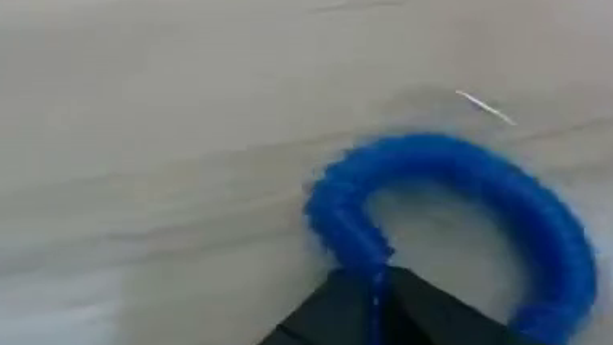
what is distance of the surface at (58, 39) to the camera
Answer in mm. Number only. 135
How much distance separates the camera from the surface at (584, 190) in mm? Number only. 123
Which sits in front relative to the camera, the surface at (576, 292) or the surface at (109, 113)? surface at (576, 292)
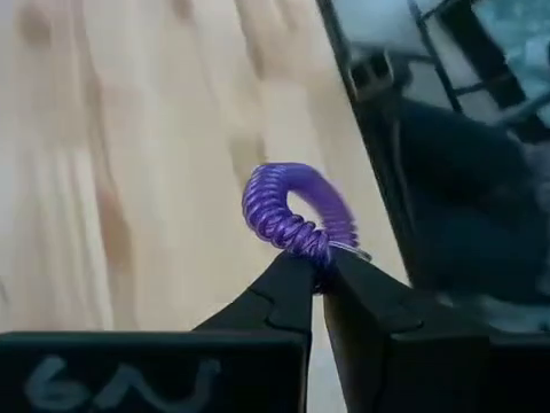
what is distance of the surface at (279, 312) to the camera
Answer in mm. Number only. 65
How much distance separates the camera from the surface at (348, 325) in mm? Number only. 84
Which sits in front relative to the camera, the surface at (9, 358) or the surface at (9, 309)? surface at (9, 358)
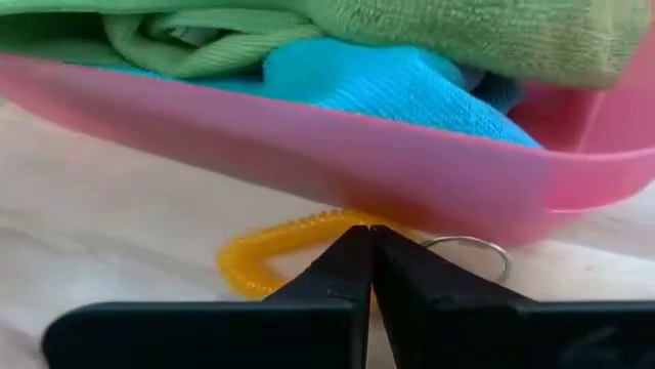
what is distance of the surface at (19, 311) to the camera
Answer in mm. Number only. 110
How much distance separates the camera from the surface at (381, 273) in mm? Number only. 87
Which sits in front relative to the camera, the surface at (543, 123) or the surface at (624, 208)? surface at (624, 208)
